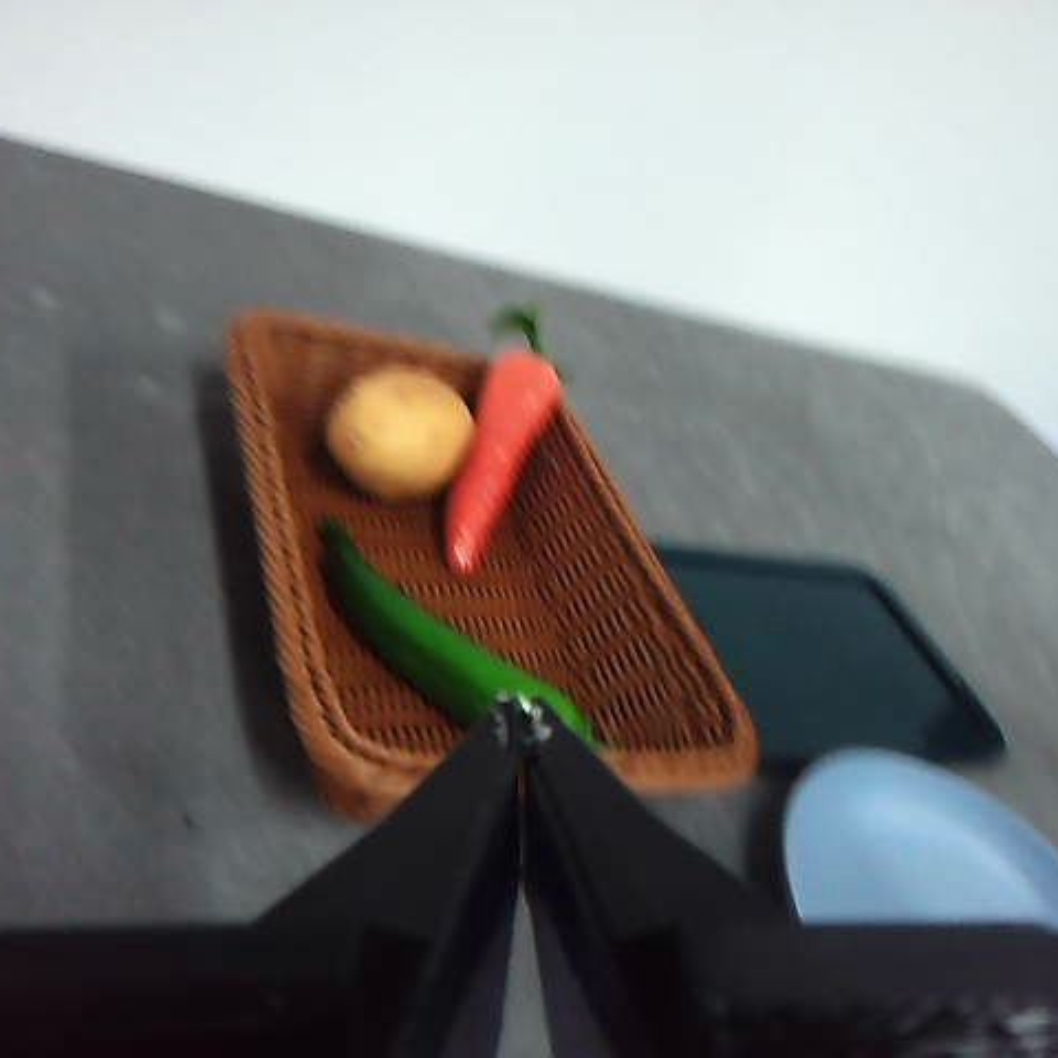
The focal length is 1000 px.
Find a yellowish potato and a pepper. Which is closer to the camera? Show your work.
Yellowish potato: pixel (397, 430), depth ≈ 47.2 cm
Pepper: pixel (428, 631), depth ≈ 41.2 cm
Depths: 41.2 < 47.2
Answer: pepper
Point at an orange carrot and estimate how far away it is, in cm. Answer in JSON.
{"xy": [501, 448], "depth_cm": 51.6}
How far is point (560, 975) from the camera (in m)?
0.10
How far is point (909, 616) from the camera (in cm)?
66.9
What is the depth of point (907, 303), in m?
1.05
